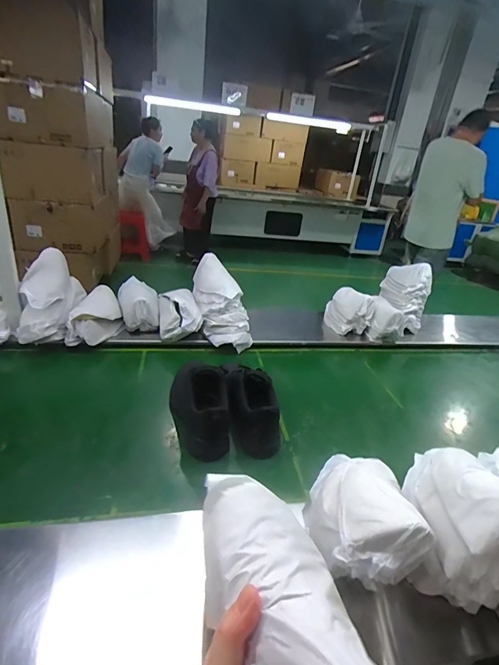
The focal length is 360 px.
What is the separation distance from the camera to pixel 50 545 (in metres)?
0.51

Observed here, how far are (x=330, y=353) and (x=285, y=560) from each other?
0.98 m

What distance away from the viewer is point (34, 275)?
0.86 metres

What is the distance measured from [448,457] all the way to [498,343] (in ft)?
3.57

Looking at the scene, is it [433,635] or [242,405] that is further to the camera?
[242,405]

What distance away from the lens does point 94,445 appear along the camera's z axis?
71.2cm

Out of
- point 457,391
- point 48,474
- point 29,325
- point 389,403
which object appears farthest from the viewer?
point 457,391

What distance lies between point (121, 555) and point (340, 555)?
30.9cm

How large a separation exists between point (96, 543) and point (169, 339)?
0.59 metres

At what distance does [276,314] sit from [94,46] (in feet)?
5.87

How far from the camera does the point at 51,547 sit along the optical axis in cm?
50.6

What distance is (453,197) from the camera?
2.41 m

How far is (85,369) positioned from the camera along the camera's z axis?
93.9 centimetres

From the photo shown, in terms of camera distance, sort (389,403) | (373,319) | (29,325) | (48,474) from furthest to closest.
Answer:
(373,319) → (389,403) → (29,325) → (48,474)

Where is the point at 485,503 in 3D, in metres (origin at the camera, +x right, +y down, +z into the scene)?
(0.265, 0.192, 0.409)

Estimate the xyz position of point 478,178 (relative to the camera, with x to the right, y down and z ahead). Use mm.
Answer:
(1446, -977, 2301)

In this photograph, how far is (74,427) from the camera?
2.400 feet

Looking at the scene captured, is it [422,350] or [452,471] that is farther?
[422,350]

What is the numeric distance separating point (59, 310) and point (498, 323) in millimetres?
1673

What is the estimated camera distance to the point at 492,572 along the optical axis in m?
0.39

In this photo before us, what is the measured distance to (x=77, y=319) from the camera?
89.3 centimetres

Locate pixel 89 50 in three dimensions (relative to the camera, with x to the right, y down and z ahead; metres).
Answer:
(-0.814, -1.434, 1.847)

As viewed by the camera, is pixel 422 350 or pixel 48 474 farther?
pixel 422 350
